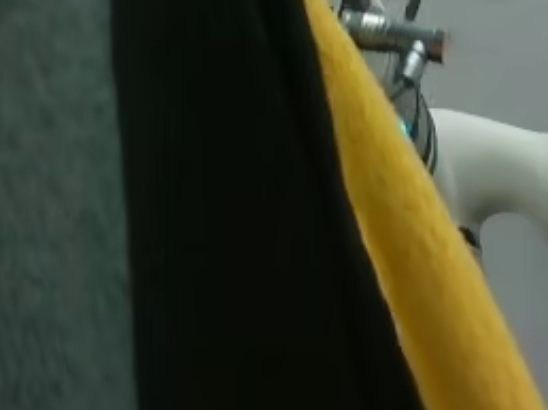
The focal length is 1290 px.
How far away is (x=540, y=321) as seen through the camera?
1.280 meters

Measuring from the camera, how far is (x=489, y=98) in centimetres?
133.3

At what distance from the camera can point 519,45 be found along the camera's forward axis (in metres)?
1.329

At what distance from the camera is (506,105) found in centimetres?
132.5

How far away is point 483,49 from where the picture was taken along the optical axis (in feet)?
4.409
